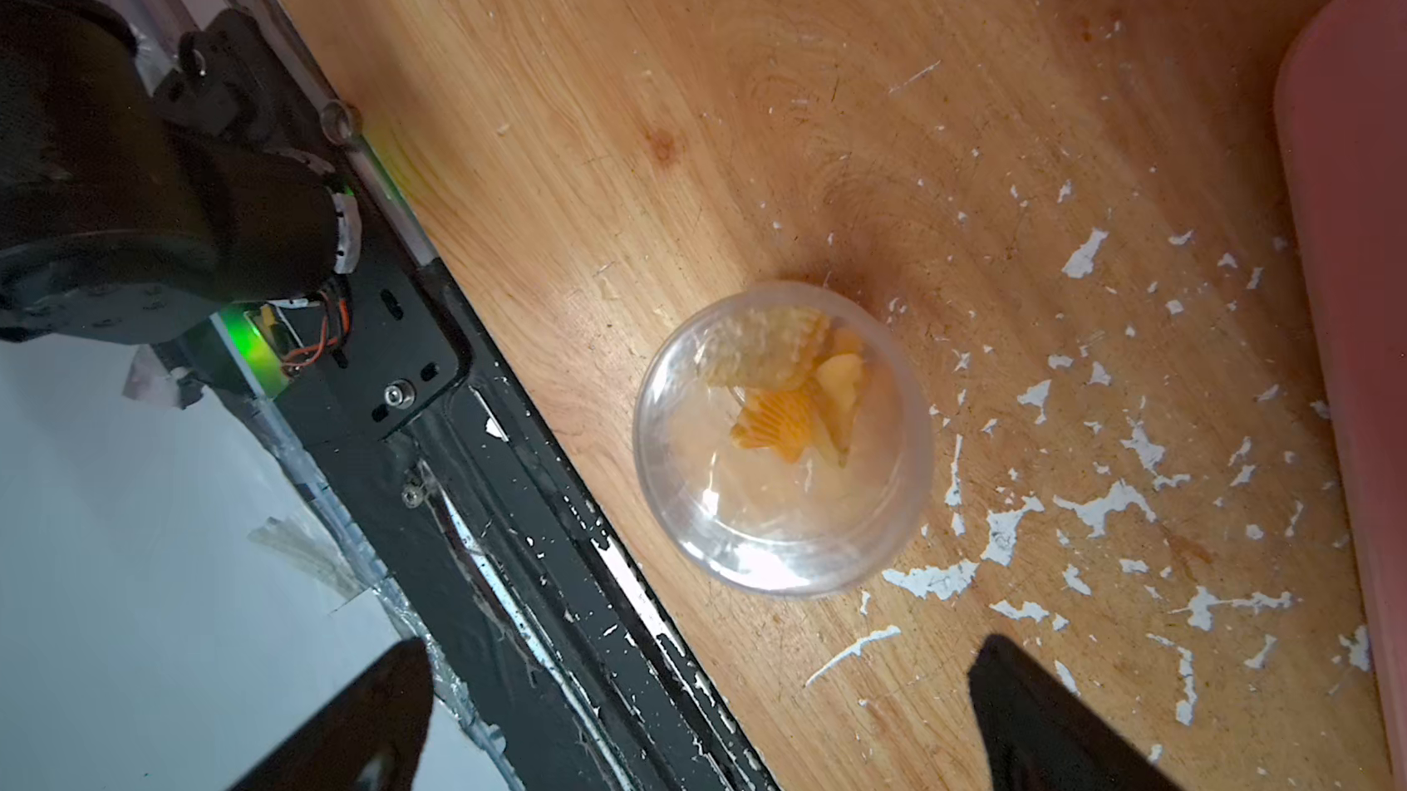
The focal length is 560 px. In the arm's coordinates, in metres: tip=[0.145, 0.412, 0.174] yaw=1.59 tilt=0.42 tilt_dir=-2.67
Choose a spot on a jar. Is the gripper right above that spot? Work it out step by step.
Jar: at (784, 439)
Going straight down, the gripper lands at: (773, 438)
Error right in the picture ≈ 0.011 m
Error up in the picture ≈ 0.031 m
Picture right, in the arm's axes = (cos(yaw), sin(yaw)) = (cos(1.59), sin(1.59)) = (-0.019, 1.000)
Picture up, in the arm's axes = (-sin(yaw), cos(yaw)) = (-1.000, -0.019)
Move = error right · picture right + error up · picture up = 0.011 · (-0.019, 1.000) + 0.031 · (-1.000, -0.019) = (-0.031, 0.010) m
Goal = tip + move = (0.145, 0.412) + (-0.031, 0.010) = (0.114, 0.422) m
Distance to move = √((-0.031)² + 0.010²) = 0.033 m
Lined up (within 0.02 m)? 0.033 ≥ 0.02, so no
